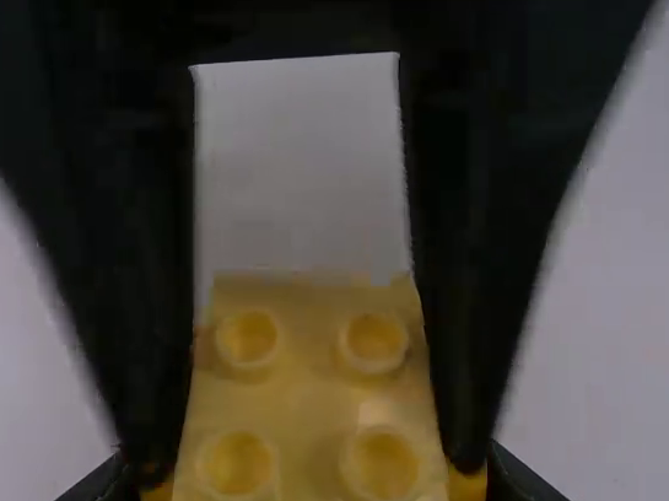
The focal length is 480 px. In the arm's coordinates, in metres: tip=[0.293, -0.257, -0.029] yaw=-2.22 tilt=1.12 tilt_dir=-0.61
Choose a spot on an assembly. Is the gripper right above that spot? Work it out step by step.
Assembly: at (313, 403)
Going straight down, the gripper lands at: (305, 464)
Offset right in the picture: about 0.004 m
Offset up in the picture: about -0.004 m
Picture right, in the arm's axes = (cos(yaw), sin(yaw)) = (cos(-2.22), sin(-2.22)) = (-0.605, -0.797)
Picture up, in the arm's axes = (-sin(yaw), cos(yaw)) = (0.797, -0.605)
Move = offset right * picture right + offset up * picture up = 0.004 * (-0.605, -0.797) + (-0.004) * (0.797, -0.605) = (-0.006, -0.001) m
Target = tip + move = (0.293, -0.257) + (-0.006, -0.001) = (0.287, -0.258) m
Distance to move = sqrt((-0.006)^2 + (-0.001)^2) = 0.006 m
Lined up (within 0.02 m)? 0.006 < 0.02, so yes
